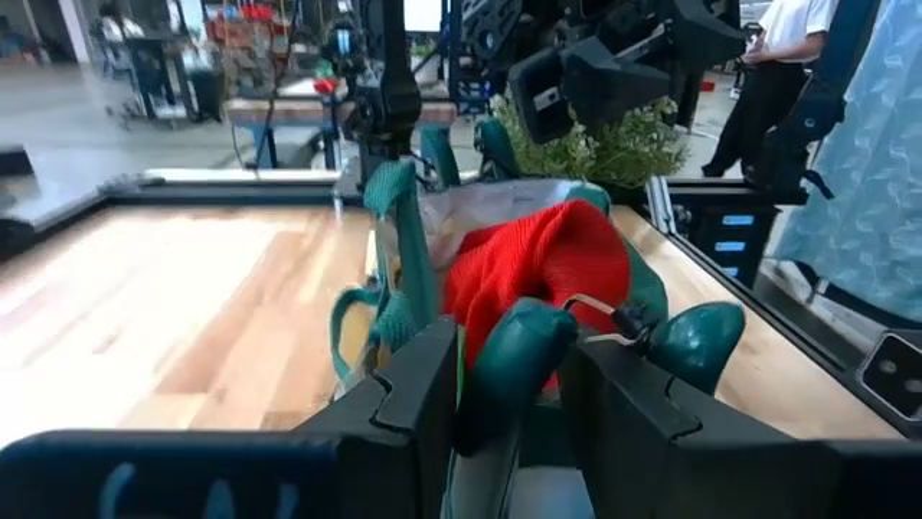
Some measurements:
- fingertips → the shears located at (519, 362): 17 mm
